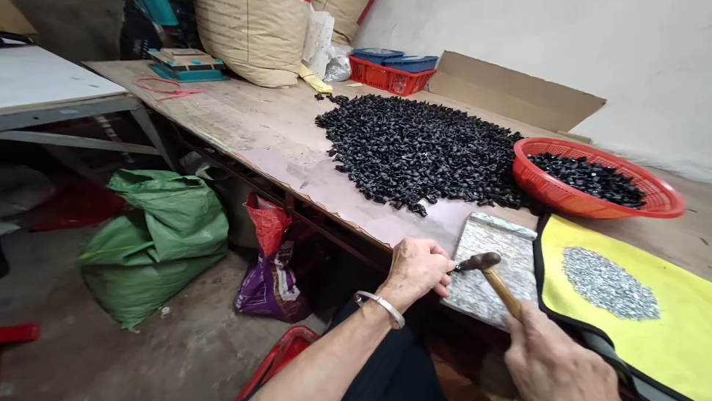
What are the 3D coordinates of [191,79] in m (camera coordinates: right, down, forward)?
(-0.518, -0.504, 0.706)

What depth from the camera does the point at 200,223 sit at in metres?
0.710

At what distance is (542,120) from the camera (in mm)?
884

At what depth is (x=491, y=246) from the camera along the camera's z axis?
366 mm

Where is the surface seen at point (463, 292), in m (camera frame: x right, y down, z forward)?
(0.136, 0.153, 0.299)

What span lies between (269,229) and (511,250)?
1.577 feet

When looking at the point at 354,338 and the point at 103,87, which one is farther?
the point at 103,87

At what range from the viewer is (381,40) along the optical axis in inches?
37.67

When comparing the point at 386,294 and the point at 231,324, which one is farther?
the point at 231,324

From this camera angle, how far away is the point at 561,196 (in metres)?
0.425

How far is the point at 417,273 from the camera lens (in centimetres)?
25.2

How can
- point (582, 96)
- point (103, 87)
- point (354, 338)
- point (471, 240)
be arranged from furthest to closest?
point (582, 96) > point (103, 87) > point (471, 240) > point (354, 338)

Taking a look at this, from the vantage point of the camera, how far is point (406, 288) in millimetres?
242

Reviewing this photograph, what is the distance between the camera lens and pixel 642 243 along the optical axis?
45.6cm

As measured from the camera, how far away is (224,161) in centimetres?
64.5

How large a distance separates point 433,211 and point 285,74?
784mm

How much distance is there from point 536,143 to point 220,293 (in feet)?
4.094

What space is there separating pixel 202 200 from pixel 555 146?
37.37 inches

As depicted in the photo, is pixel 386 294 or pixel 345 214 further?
pixel 345 214

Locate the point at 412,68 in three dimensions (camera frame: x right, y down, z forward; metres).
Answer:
(0.201, -0.630, 0.801)

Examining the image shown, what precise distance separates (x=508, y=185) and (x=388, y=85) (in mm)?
728

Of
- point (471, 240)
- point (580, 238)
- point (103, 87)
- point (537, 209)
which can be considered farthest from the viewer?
point (103, 87)

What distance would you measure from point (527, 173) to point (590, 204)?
118mm
